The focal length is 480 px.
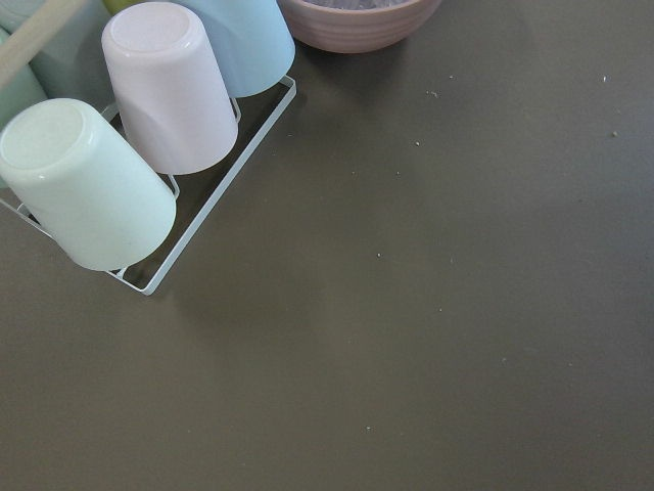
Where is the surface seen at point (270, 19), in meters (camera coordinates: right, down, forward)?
(-0.037, -0.149, 0.311)

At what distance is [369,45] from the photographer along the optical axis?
1.316 ft

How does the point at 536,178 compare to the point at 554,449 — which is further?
the point at 536,178

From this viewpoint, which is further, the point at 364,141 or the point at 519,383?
the point at 364,141

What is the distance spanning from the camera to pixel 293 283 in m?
0.38

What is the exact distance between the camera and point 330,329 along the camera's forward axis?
372 mm

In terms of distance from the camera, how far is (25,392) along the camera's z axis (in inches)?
13.92

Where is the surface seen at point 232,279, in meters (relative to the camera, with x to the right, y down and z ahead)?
(-0.077, 0.025, 0.384)

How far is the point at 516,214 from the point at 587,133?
0.11 metres

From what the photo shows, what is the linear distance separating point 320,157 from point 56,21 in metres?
0.22

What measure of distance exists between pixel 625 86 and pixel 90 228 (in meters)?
0.48

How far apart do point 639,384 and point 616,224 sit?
0.431 feet

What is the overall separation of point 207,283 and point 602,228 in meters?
0.33

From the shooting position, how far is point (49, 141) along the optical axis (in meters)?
0.24

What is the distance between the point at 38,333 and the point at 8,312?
0.03 m

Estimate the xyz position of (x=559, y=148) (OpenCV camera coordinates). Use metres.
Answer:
(0.208, -0.089, 0.427)

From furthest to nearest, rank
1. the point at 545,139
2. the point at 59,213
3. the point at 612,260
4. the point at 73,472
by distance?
the point at 545,139 → the point at 612,260 → the point at 73,472 → the point at 59,213

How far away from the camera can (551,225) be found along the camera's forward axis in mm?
403

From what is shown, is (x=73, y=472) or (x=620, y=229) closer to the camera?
(x=73, y=472)

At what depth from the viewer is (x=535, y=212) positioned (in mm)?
407

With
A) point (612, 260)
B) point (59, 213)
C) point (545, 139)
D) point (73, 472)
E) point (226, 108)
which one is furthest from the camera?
point (545, 139)

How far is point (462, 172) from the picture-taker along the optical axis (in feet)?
1.37

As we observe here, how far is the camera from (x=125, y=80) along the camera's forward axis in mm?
264
